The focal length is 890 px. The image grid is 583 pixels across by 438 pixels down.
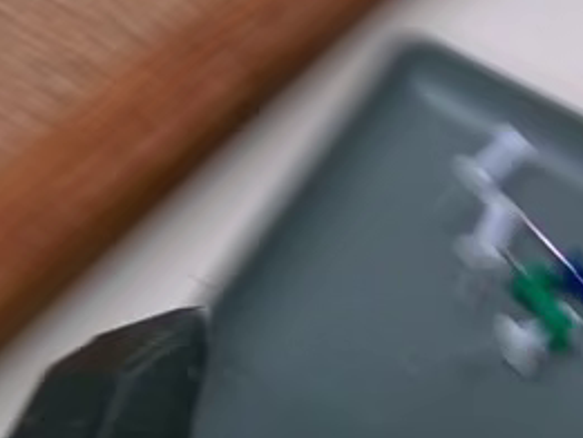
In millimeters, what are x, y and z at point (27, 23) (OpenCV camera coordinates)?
(-47, -35, 166)

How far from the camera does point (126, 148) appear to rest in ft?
0.493

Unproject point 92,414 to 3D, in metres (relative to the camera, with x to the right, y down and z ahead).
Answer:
(-0.016, 0.016, 0.073)

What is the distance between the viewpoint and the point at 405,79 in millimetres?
175

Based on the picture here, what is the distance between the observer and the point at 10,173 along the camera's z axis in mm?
148

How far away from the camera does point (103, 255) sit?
0.151 m

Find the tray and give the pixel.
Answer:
(358, 374)

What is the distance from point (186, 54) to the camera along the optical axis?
163 mm

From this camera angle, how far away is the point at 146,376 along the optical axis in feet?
0.262

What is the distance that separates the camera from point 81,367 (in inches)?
3.17

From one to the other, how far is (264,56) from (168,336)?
8.5 centimetres

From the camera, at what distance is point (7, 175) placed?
5.81 inches
